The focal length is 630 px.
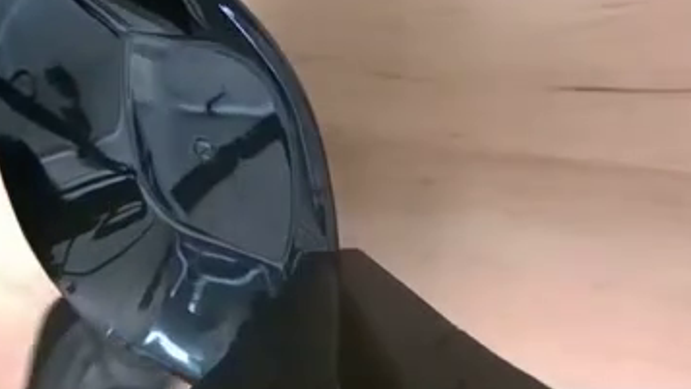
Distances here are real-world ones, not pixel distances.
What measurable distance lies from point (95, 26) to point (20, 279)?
151 mm

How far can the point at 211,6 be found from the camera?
0.108 meters

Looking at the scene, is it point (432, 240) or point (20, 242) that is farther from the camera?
point (20, 242)

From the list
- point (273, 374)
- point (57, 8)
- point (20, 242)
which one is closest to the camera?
point (273, 374)

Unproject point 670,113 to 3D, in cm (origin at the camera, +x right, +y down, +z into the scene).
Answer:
(6.2, -1.6, 12.6)

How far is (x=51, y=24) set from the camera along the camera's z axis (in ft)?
0.386

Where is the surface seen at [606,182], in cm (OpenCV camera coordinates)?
(5.3, -0.2, 13.3)

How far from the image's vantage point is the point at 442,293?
0.155 metres

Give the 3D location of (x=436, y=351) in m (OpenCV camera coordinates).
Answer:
(0.010, 0.017, 0.071)

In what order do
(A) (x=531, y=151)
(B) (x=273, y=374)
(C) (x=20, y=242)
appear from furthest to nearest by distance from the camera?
1. (C) (x=20, y=242)
2. (A) (x=531, y=151)
3. (B) (x=273, y=374)

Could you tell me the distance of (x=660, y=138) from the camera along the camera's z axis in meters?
0.128

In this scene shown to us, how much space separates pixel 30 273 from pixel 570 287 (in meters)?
0.185

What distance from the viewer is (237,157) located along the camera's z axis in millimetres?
118

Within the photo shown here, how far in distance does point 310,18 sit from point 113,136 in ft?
0.173

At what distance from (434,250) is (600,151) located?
4.2cm

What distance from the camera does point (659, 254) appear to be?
134 mm

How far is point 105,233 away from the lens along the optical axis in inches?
5.28

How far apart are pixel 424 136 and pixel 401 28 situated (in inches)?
0.96

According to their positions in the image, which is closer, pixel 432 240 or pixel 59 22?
pixel 59 22

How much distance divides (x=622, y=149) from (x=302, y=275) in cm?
7.5

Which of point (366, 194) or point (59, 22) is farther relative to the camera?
point (366, 194)

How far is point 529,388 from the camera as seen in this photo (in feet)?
0.214

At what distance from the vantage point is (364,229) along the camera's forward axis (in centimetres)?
15.8
